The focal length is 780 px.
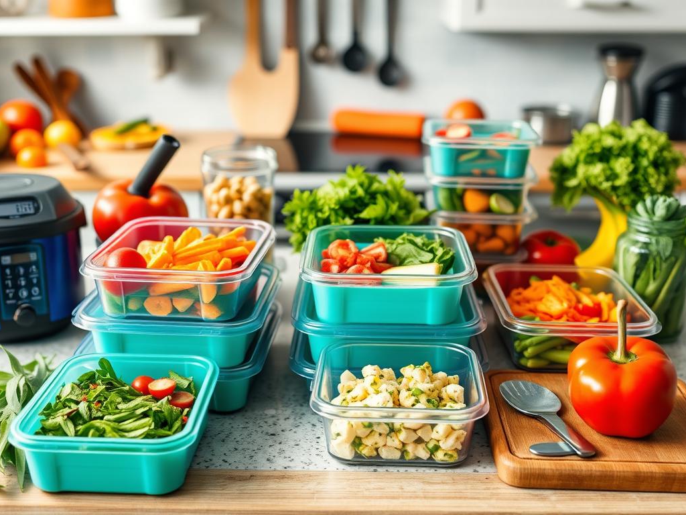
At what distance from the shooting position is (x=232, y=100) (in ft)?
10.2

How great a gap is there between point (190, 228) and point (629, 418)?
707 mm

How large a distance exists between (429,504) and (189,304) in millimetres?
450

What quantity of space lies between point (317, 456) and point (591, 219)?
6.58 ft

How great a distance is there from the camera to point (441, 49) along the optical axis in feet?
10.2

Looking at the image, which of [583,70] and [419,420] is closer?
[419,420]

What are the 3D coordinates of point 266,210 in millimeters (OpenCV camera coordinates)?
(-156, -96, 1599)

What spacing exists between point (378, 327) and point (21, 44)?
8.30 ft

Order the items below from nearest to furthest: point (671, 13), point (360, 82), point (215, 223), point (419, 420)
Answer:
point (419, 420) < point (215, 223) < point (671, 13) < point (360, 82)

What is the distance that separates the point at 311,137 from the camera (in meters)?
3.11

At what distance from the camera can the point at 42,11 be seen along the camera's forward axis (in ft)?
9.91

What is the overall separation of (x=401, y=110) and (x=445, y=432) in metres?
2.33

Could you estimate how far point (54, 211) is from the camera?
52.6 inches

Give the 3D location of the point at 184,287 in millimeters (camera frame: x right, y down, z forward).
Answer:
(-232, 44, 1136)

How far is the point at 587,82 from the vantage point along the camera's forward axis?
3.15 meters

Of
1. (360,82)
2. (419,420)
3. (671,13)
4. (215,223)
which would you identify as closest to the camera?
(419,420)

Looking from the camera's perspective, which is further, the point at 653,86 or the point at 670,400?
the point at 653,86

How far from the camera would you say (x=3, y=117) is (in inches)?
115

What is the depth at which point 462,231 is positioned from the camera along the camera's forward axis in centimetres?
160

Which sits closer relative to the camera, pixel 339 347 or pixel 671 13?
pixel 339 347

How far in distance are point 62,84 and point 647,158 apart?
2.37 meters

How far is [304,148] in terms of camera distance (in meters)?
2.93

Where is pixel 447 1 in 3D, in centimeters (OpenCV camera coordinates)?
(39, -95, 292)
